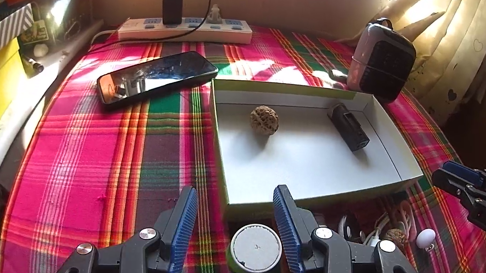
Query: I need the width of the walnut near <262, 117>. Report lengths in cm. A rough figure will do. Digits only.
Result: 3
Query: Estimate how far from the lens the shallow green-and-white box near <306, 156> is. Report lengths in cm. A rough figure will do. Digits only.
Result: 23
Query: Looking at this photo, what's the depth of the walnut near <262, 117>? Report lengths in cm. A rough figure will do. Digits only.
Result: 22
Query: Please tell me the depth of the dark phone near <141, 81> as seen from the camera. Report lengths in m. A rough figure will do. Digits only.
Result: 0.26
